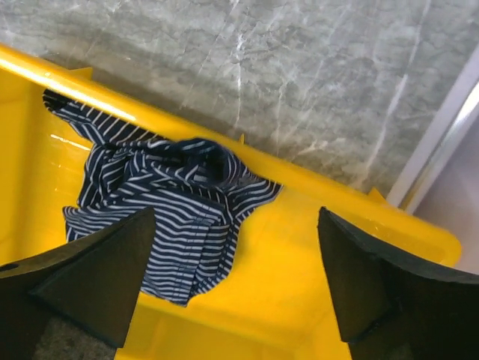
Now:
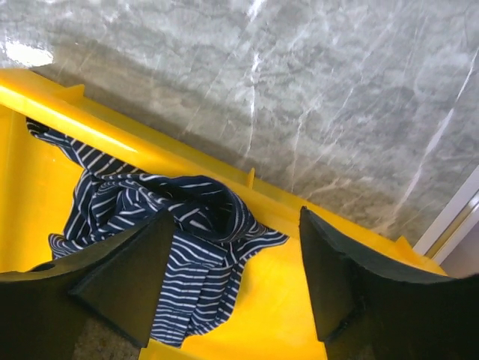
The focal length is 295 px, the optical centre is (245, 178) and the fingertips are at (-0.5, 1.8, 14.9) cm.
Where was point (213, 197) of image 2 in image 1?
[209, 153]
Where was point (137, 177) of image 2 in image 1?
[145, 144]
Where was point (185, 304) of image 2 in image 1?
[190, 260]
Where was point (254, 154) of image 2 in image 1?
[243, 123]
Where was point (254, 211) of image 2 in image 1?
[246, 161]
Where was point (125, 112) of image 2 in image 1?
[128, 92]
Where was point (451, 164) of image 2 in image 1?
[410, 122]
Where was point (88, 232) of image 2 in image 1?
[100, 199]
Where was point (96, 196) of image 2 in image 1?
[106, 166]
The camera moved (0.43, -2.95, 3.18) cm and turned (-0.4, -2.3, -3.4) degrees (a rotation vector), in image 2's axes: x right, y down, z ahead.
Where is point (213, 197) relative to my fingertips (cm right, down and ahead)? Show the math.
In image 1: (209, 153)
Lens distortion: small
With the camera's turn undone = (209, 153) rotated by (0.4, 2.3, 3.4) degrees = (223, 149)
Shift in y = 149 − 197 = -48 px
Pixels from centre = 149 − 178 = -29 px
Depth = (focal length × move down − pixels from centre × move ahead) / shift = (295 × (-2.95) − (-29) × 3.18) / (-48) = (-870.25 − (-92.22)) / (-48) = -778.03 / (-48) = 16.2 cm
Right of the camera = (x − centre x) × depth / focal length = (213 − 245) × 16.2 / 295 = -1.8 cm
Down from the camera = (y − centre y) × depth / focal length = (197 − 178) × 16.2 / 295 = 1.0 cm
Offset = (right, down, depth) − fingertips = (-1.8, 1.0, 16.2) − (-0.5, 1.8, 14.9) = (-1.3, -0.8, 1.3) cm
Between the fingers? maybe
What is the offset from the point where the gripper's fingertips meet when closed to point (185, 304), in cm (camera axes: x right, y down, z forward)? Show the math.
In image 1: (190, 260)
Lens distortion: small
With the camera's turn undone = (190, 260) rotated by (0.4, 2.3, 3.4) degrees = (198, 254)
Shift in y = 254 − 304 = -50 px
Pixels from centre = 254 − 178 = 76 px
Depth = (focal length × move down − pixels from centre × move ahead) / shift = (295 × (-2.95) − 76 × 3.18) / (-50) = (-870.25 − 241.68) / (-50) = -1111.93 / (-50) = 22.2 cm
Right of the camera = (x − centre x) × depth / focal length = (185 − 245) × 22.2 / 295 = -4.5 cm
Down from the camera = (y − centre y) × depth / focal length = (304 − 178) × 22.2 / 295 = 9.5 cm
Offset = (right, down, depth) − fingertips = (-4.5, 9.5, 22.2) − (-0.5, 1.8, 14.9) = (-4.0, 7.7, 7.3) cm
Between the fingers? no
